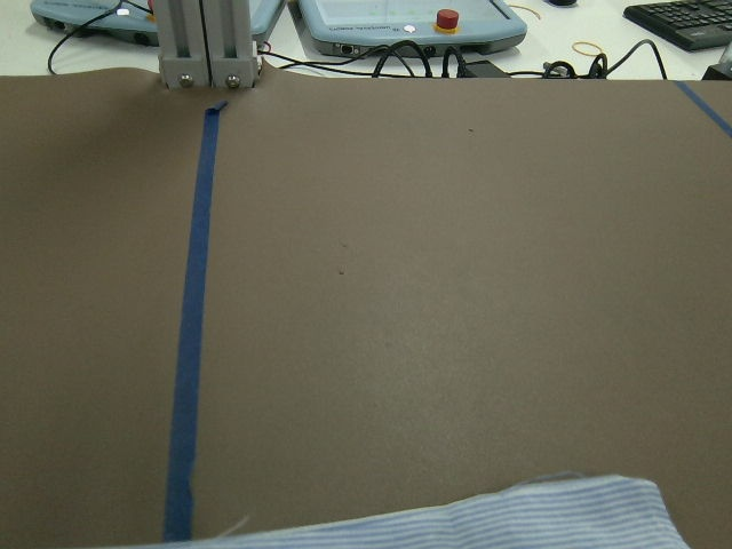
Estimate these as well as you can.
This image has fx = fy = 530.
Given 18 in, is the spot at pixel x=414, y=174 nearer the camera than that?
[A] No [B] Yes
B
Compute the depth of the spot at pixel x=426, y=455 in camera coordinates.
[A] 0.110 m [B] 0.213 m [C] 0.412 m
B
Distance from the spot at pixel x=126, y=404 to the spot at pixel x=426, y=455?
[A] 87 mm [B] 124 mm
B
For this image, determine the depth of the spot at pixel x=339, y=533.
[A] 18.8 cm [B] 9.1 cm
A
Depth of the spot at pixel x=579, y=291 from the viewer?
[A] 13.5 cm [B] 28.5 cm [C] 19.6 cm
B
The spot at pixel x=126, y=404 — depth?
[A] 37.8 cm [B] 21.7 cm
B
